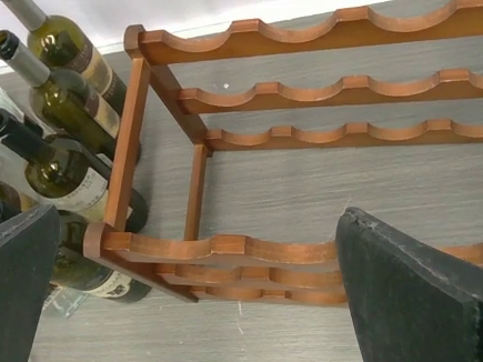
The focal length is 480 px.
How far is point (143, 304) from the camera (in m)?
0.637
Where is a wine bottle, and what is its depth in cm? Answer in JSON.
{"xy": [57, 41], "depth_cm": 60.8}
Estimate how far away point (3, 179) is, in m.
0.675
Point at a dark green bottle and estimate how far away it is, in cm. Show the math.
Pixel: (69, 106)
Edge pixels: (40, 118), (70, 70)
Size in pixels = √((70 − 40)² + (118 − 70)²) = 57 px
Real size ≈ 7.0 cm
Distance = focal length × real size ÷ size in pixels = 480 × 7.0 ÷ 57 = 58.9 cm
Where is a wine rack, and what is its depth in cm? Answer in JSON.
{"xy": [289, 263], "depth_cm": 36.3}
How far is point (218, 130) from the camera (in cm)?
66.5
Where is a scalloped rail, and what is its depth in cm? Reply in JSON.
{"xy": [455, 83], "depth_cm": 48.1}
